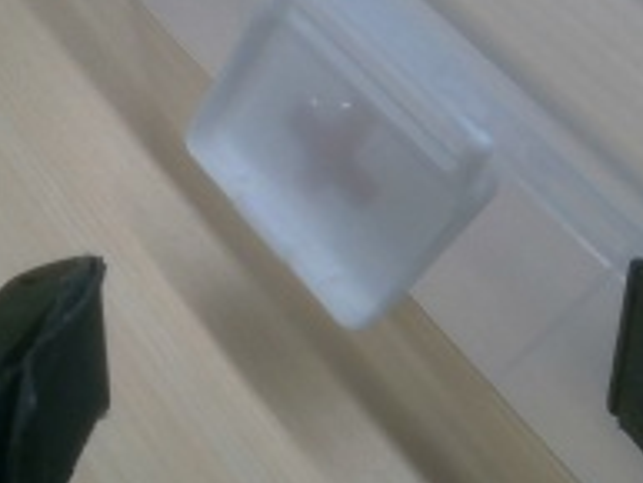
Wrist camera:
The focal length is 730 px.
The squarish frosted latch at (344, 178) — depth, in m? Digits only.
0.166
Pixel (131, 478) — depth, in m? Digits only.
0.196
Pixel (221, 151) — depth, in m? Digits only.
0.180
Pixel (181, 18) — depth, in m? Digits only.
0.247
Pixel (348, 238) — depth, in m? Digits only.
0.165
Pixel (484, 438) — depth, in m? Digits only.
0.210
